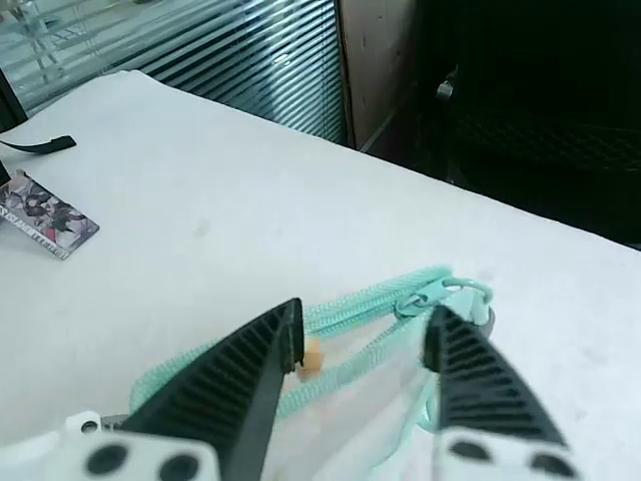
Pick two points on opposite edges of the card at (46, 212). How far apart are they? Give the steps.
Actual size ≈ 4.9 cm
Endpoints: (30, 236), (57, 197)
Size in pixels = sqrt((57 - 30)^2 + (236 - 197)^2) = 47 px
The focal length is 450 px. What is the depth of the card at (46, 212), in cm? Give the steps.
Distance = focal length * actual size / size in pixels = 450 * 4.9 / 47 = 46.9 cm
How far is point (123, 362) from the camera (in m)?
0.381
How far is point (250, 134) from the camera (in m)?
0.620
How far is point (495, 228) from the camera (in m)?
0.489
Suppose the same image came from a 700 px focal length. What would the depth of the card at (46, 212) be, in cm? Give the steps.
Distance = focal length * actual size / size in pixels = 700 * 4.9 / 47 = 73.0 cm
